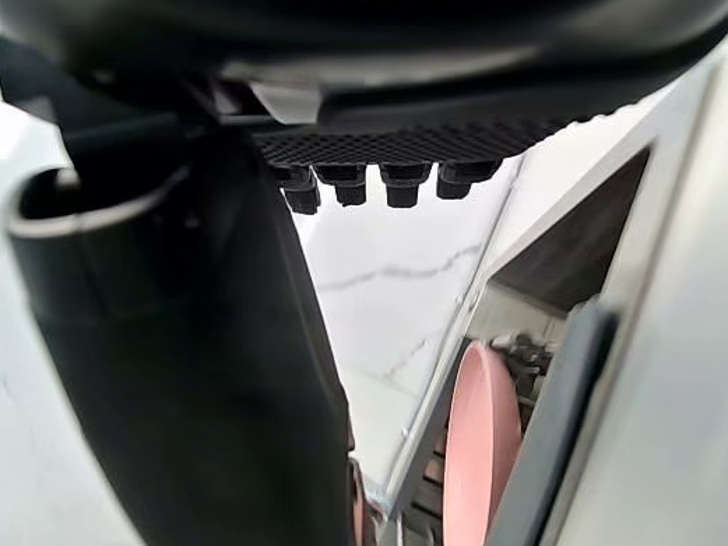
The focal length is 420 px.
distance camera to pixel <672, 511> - 8.2 centimetres
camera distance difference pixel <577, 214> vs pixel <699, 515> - 17.8 centimetres
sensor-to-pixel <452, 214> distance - 62.6 centimetres
